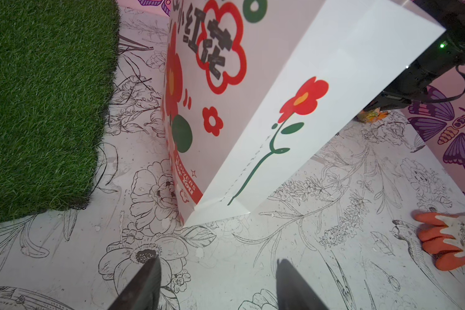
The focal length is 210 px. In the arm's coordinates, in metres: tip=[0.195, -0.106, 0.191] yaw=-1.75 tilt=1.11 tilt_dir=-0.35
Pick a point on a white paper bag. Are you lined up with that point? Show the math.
White paper bag: pixel (288, 47)
Where the gripper would land if lowered vertically: (167, 294)
Error right in the image ≈ 0.014 m
Error up in the image ≈ 0.080 m
Image right, in the arm's axes = (cos(yaw), sin(yaw)) = (cos(-1.75), sin(-1.75)) = (-0.178, -0.984)
Image up, in the arm's axes = (-sin(yaw), cos(yaw)) = (0.984, -0.178)
Move = error right * image right + error up * image up = 0.014 * (-0.178, -0.984) + 0.080 * (0.984, -0.178) = (0.076, -0.028) m
Target = tip + move = (0.195, -0.106) + (0.076, -0.028) = (0.271, -0.134) m
Length of the move = sqrt(0.076^2 + (-0.028)^2) = 0.081 m
Lined up (within 0.02 m)? 0.081 >= 0.02, so no
